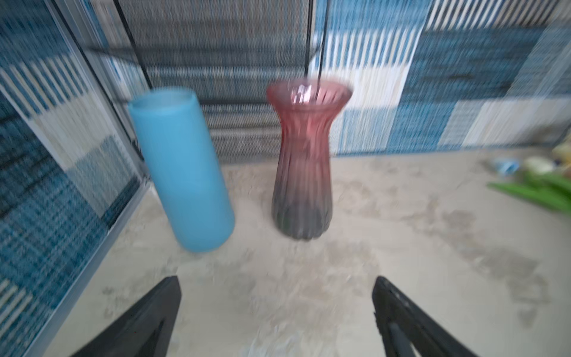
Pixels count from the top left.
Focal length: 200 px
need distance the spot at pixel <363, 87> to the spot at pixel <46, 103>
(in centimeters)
Roughly 58.2cm
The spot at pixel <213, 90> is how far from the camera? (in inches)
Roughly 17.1in
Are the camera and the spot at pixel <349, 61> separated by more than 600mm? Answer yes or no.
No
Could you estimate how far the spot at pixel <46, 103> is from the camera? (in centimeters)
Roughly 31.2cm
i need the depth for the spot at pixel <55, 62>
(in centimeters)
Roughly 32.9cm
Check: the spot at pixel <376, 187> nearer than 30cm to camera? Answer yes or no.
No
